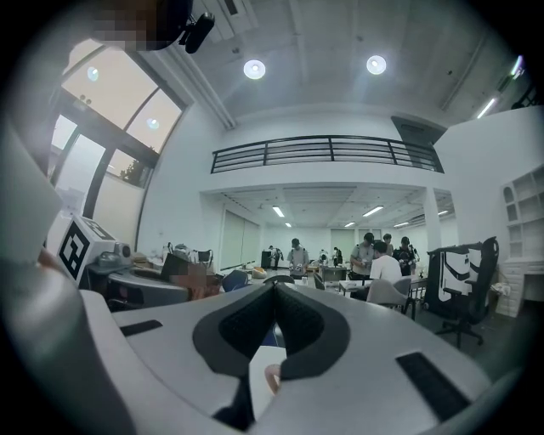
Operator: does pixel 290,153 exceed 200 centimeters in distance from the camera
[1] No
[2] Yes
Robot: 2
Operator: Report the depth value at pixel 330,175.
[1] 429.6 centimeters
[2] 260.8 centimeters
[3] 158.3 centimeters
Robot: 2
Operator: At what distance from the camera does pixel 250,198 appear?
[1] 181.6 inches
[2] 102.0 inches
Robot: 1
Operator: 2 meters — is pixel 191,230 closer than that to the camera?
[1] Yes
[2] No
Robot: 2
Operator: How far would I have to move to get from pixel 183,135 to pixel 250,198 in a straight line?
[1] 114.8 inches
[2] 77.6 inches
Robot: 1
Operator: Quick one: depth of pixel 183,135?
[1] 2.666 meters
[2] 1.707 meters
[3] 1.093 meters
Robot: 1
